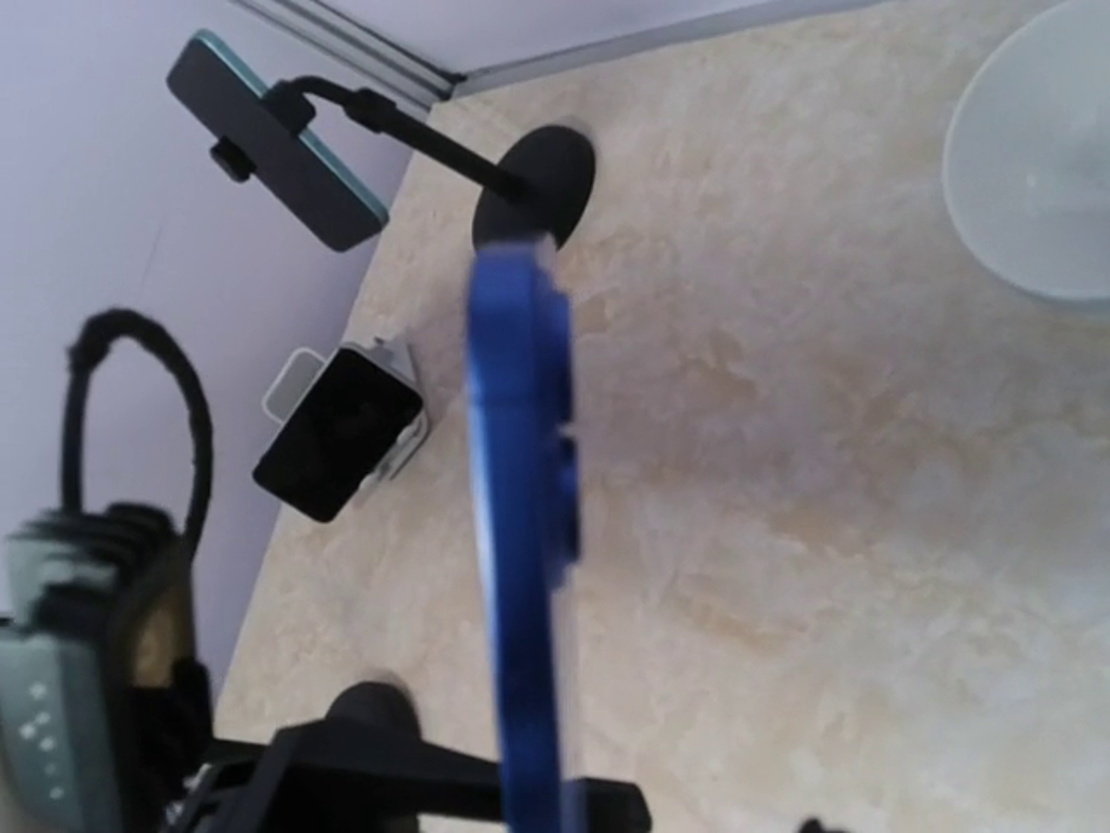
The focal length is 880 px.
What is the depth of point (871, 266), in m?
0.383
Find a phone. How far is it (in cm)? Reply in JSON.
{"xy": [210, 78], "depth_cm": 43.8}
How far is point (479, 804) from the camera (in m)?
0.189
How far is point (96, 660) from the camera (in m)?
0.116
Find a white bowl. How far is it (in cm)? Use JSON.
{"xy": [1027, 148], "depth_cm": 29.8}
